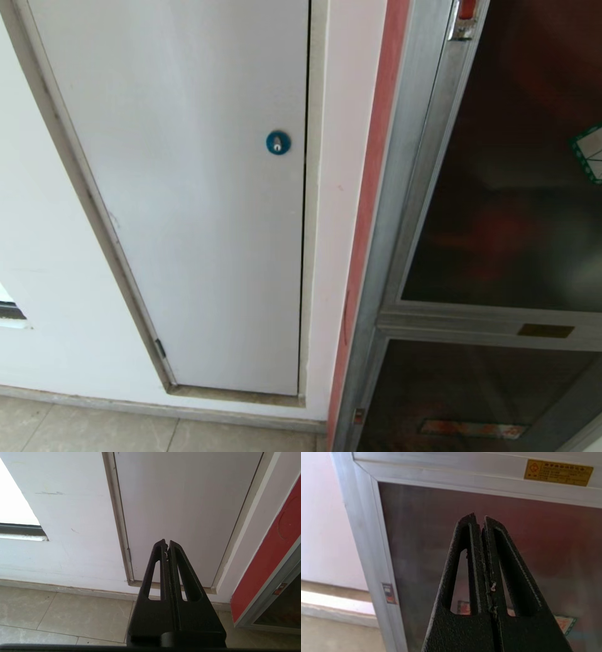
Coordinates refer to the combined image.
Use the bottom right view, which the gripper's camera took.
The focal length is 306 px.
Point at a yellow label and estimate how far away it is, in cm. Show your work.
Position in the image: (558, 472)
Opposite edges: (525, 469), (590, 476)
Apparent size = √((590 − 525)² + (476 − 469)²) = 65 px
Actual size ≈ 8.5 cm
Distance from the camera = focal length × actual size ÷ apparent size = 306 × 8.5 ÷ 65 = 40.0 cm
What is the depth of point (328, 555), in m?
0.989
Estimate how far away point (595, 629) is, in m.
0.634
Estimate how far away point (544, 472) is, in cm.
40.7
